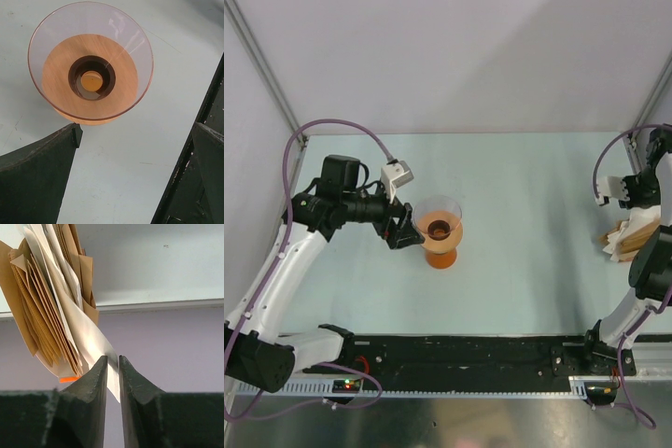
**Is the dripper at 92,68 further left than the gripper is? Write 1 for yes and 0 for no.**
1

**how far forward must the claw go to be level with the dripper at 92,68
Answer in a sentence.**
The forward offset of the dripper at 92,68 from the gripper's fingertips along the approach axis is 12.6 cm.

